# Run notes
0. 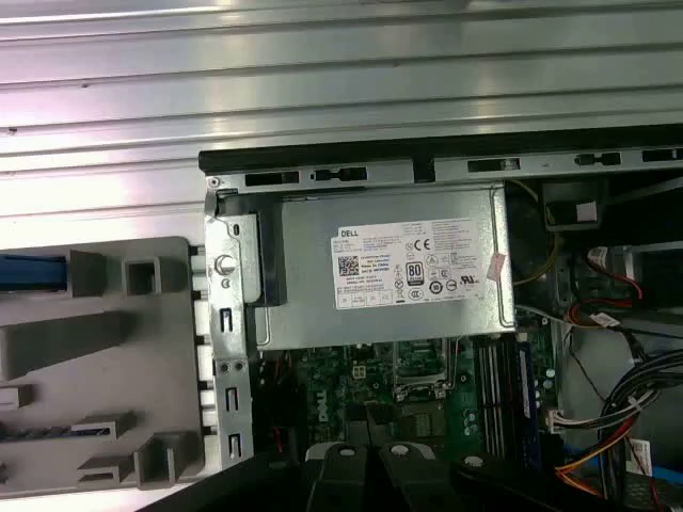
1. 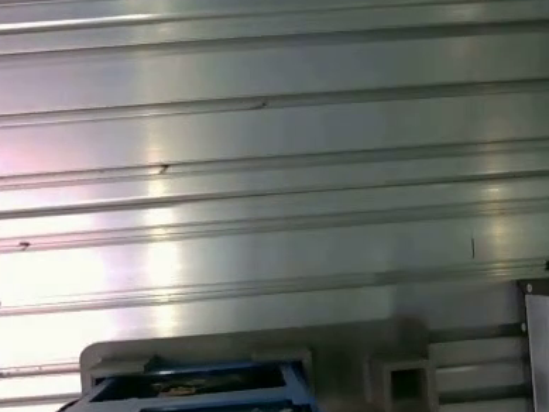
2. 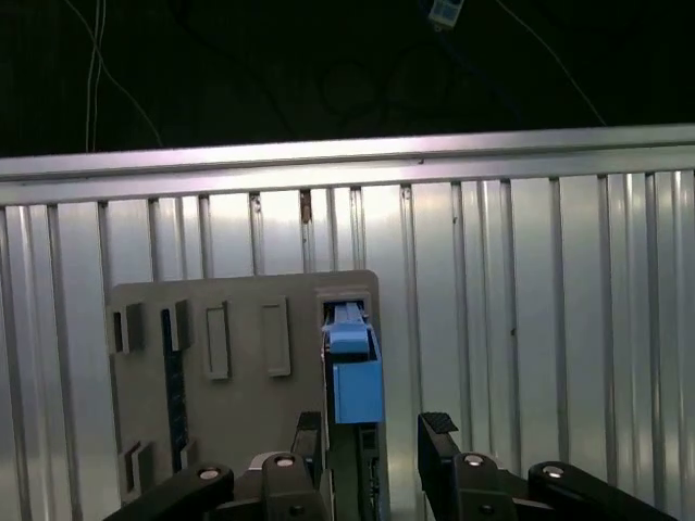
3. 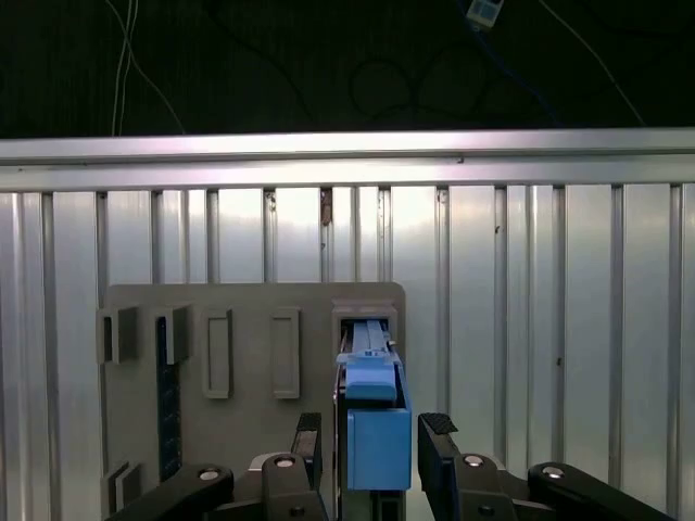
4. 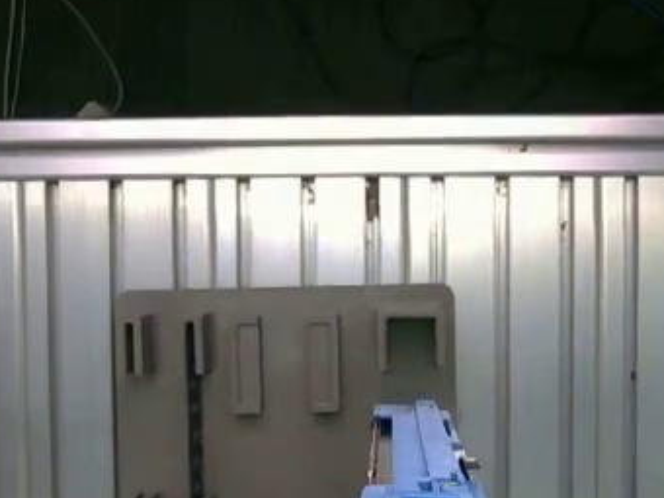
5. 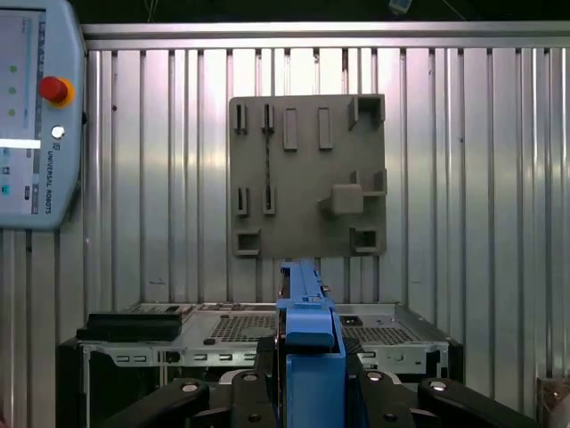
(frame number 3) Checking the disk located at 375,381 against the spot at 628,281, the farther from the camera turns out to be the spot at 628,281.
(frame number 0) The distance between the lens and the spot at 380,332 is 219 mm.
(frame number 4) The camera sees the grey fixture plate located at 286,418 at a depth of 471 mm.
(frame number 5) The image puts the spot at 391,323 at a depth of 431 mm.
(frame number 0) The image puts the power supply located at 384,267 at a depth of 220 mm.
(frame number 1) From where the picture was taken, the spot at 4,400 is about 344 mm away.
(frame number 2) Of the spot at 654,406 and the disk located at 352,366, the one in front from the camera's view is the disk located at 352,366.
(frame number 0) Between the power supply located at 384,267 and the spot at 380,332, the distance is 34 mm.
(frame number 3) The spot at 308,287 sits 292 mm from the camera.
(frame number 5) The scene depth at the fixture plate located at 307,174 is 476 mm.
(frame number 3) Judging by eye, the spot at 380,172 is 299 mm from the camera.
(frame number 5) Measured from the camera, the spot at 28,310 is 486 mm away.
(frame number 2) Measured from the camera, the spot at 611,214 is 350 mm away.
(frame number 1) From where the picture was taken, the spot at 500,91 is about 380 mm away.
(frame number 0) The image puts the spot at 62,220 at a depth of 377 mm.
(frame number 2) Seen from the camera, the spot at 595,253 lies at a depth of 351 mm.
